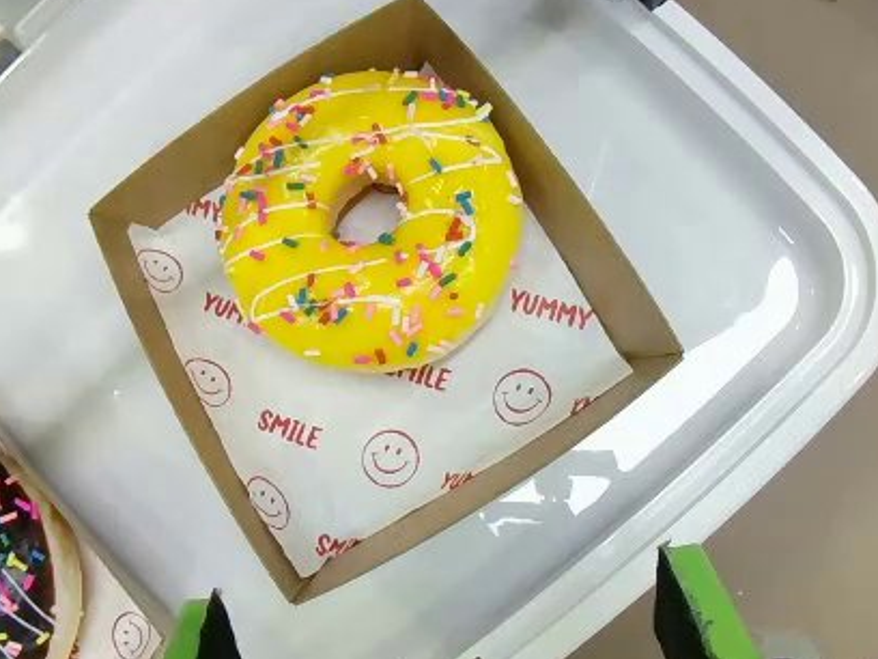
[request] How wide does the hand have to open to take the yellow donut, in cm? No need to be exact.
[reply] 9 centimeters
